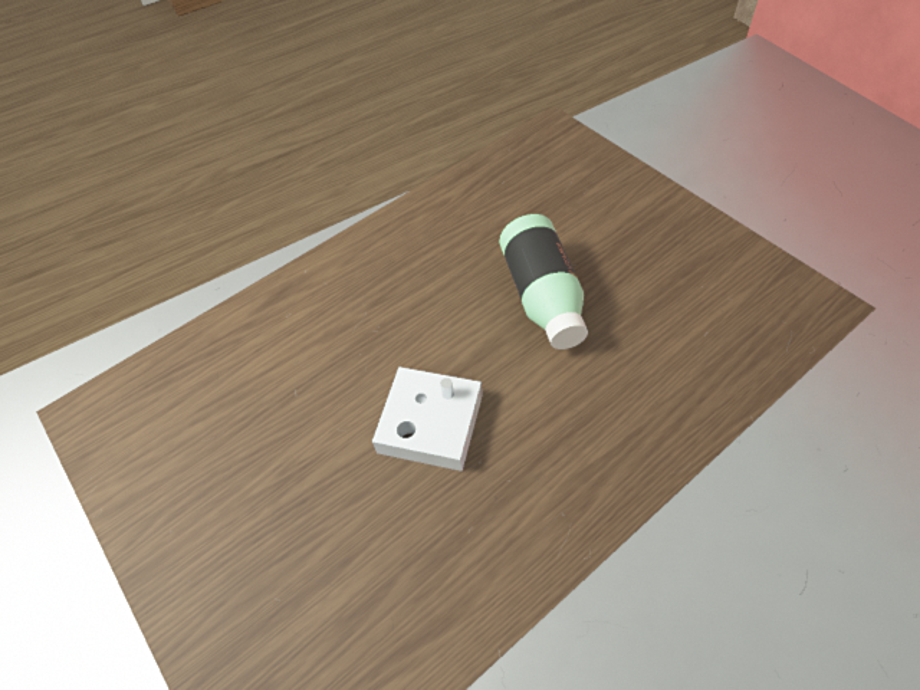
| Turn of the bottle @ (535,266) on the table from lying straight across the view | 76° |
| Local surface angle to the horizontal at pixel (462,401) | 1° |
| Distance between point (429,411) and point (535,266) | 14.5 centimeters |
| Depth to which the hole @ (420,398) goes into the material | 0.6 centimeters |
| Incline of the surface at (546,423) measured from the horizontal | 0° |
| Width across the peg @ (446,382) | 0.9 centimeters |
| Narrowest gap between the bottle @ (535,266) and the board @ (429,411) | 6.3 centimeters |
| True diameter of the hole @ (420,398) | 0.9 centimeters |
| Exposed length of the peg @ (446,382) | 1.6 centimeters |
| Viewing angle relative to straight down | 35° |
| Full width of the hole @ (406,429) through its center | 1.4 centimeters |
